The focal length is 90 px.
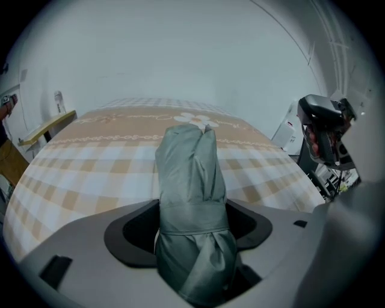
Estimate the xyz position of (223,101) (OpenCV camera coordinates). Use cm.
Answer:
(32.0, -54.5, 81.6)

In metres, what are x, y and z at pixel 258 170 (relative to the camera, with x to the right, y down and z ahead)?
(0.154, 0.039, 0.181)

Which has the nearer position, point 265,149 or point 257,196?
point 257,196

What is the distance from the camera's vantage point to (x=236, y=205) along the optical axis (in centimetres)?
7.1

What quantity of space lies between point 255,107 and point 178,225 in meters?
1.322

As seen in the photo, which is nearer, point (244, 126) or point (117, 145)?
point (117, 145)

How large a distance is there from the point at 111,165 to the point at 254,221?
0.204 meters

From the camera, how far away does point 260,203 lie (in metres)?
0.124

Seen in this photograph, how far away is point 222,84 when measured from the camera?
709 mm

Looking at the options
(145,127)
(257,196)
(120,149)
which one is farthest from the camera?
(145,127)

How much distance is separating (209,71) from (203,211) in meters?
0.960

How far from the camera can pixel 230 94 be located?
77.8 centimetres

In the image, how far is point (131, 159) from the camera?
0.147 metres

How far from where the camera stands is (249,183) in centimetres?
15.1

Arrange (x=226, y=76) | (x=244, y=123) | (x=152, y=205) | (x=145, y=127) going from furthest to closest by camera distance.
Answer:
(x=226, y=76)
(x=244, y=123)
(x=145, y=127)
(x=152, y=205)

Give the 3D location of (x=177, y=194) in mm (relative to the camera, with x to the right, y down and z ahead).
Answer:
(-13, 36, 76)

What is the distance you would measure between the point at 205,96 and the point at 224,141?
717 mm

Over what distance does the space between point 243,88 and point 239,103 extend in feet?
0.572

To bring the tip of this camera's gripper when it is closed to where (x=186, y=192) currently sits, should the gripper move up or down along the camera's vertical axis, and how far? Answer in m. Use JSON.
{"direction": "up", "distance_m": 0.020}

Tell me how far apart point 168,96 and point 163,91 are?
0.208ft

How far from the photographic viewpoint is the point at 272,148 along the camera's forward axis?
30.4 cm

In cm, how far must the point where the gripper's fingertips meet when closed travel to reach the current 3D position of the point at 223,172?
7.7

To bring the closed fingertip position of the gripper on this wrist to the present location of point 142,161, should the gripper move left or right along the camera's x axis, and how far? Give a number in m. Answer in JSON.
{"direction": "left", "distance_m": 0.096}

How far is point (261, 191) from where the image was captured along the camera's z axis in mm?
139

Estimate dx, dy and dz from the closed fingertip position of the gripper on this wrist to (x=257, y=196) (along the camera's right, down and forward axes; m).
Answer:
(0.106, 0.020, 0.020)

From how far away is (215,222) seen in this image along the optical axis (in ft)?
0.213

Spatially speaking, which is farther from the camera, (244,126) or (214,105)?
(214,105)
